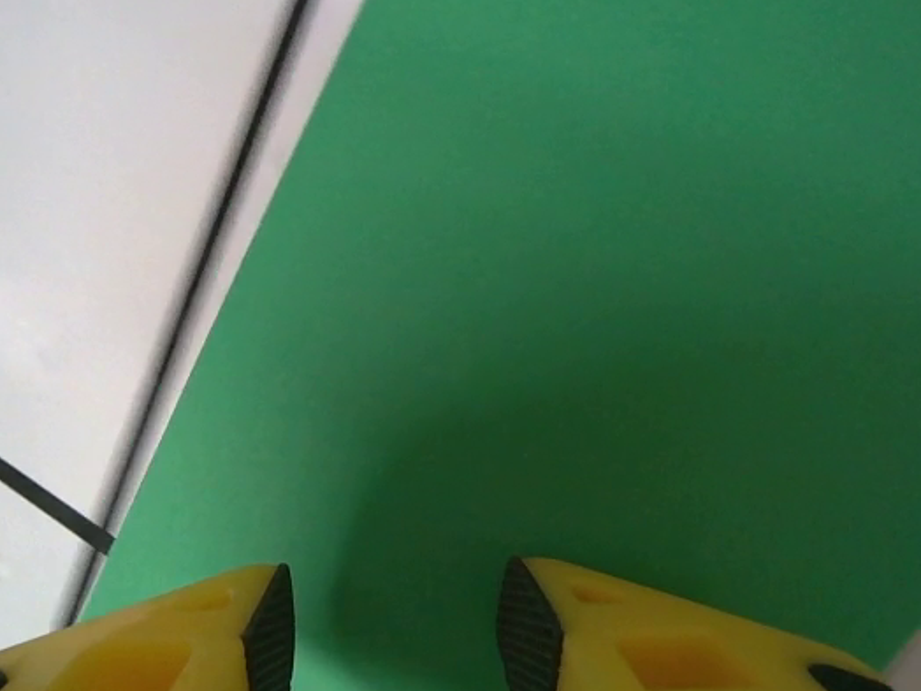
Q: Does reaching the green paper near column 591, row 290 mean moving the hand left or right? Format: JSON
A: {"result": "right"}
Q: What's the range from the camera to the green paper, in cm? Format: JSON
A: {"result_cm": 8.7}
